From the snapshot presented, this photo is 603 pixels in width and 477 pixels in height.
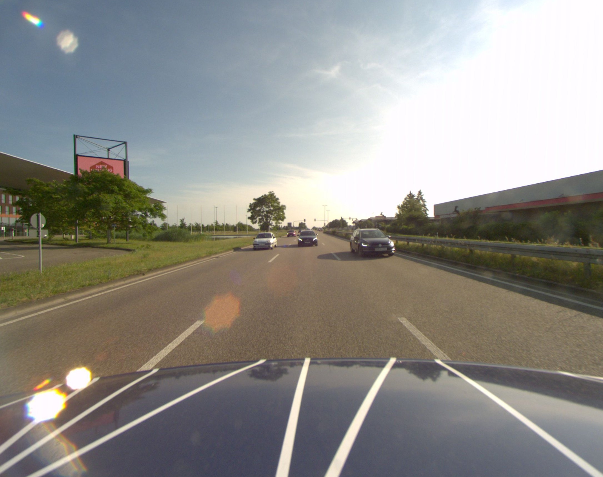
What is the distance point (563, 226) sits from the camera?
2716cm

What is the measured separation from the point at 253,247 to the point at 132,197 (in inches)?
734

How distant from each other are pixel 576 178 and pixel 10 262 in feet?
200

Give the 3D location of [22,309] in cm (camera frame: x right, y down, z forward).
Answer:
(-600, 152, 566)

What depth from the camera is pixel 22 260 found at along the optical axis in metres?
16.6

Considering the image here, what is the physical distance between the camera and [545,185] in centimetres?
3969

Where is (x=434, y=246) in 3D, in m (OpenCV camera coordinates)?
(6.19, 0.34, 11.62)

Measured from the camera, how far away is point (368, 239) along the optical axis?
593 inches

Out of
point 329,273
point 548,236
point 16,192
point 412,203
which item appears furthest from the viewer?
point 412,203

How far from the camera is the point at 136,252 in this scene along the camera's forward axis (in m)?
20.2

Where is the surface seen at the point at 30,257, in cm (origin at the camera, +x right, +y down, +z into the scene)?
(-1924, 135, 1856)

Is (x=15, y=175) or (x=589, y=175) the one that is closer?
(x=589, y=175)

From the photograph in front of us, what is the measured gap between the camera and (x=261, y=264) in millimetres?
12491

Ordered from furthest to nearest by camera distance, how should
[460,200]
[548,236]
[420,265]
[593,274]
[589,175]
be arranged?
1. [460,200]
2. [589,175]
3. [548,236]
4. [420,265]
5. [593,274]

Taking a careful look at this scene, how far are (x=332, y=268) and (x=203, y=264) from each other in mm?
7080

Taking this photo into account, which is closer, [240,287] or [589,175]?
[240,287]

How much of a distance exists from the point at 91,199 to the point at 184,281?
83.7 ft

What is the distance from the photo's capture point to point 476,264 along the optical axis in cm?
849

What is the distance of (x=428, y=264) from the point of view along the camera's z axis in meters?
10.5

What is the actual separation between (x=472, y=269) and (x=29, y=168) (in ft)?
372

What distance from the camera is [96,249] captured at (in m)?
27.1

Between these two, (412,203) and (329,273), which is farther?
(412,203)

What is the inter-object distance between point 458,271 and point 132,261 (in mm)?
16100
